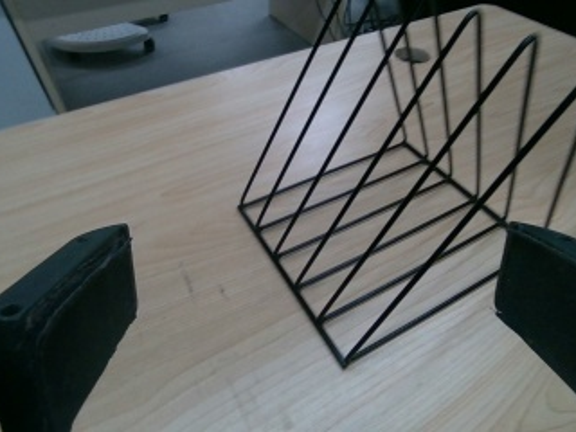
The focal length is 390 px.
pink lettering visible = No
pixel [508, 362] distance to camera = 262 mm
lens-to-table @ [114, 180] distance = 363 mm
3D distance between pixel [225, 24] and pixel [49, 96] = 1029 mm
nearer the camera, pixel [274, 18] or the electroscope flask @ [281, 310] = Not found
